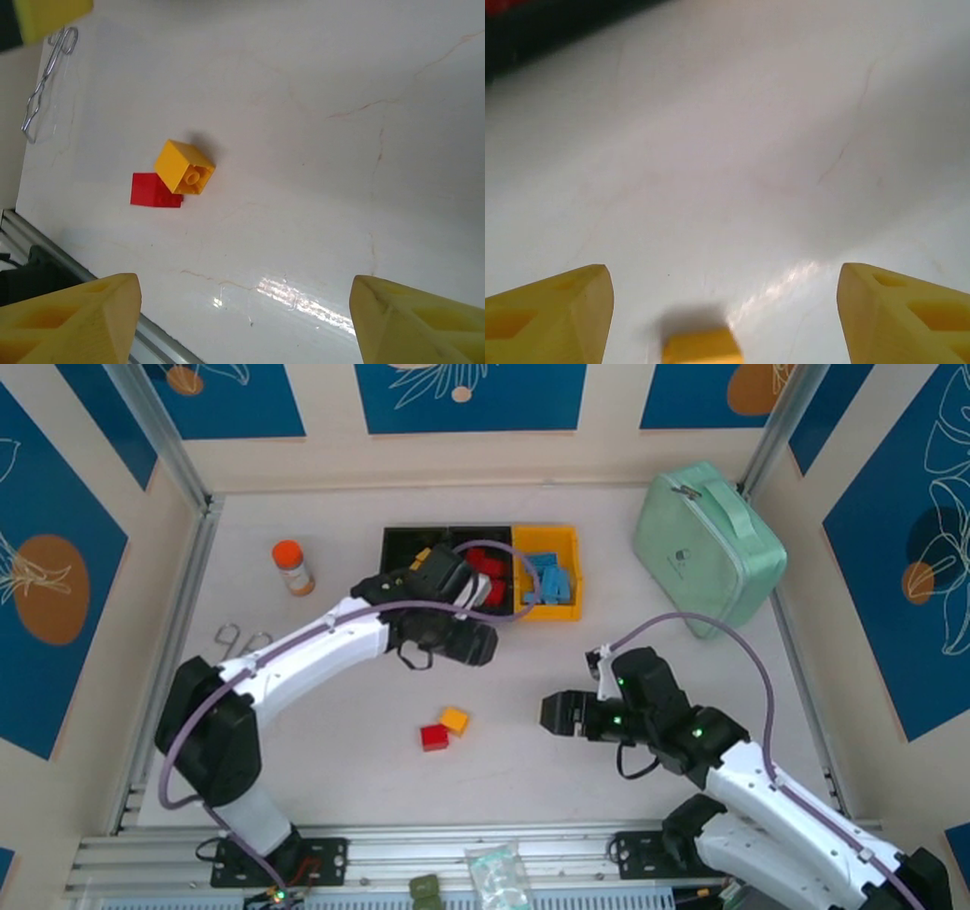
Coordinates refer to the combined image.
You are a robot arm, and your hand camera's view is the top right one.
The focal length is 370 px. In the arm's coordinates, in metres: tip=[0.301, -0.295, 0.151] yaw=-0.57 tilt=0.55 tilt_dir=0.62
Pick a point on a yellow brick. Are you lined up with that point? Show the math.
Yellow brick: pixel (702, 351)
Going straight down, the gripper lands at: (676, 217)
Gap right in the picture ~ 0.012 m
Gap up in the picture ~ -0.071 m
Picture right, in the arm's axes = (cos(yaw), sin(yaw)) = (cos(-0.57), sin(-0.57)) = (0.842, -0.540)
Picture up, in the arm's axes = (-sin(yaw), cos(yaw)) = (0.540, 0.842)
Move = gap right * picture right + gap up * picture up = 0.012 * (0.842, -0.540) + (-0.071) * (0.540, 0.842) = (-0.028, -0.066) m
Target = tip + move = (0.301, -0.295) + (-0.028, -0.066) = (0.273, -0.361) m
Distance to move = sqrt((-0.028)**2 + (-0.066)**2) = 0.072 m
Lined up (within 0.02 m)? 0.072 >= 0.02, so no
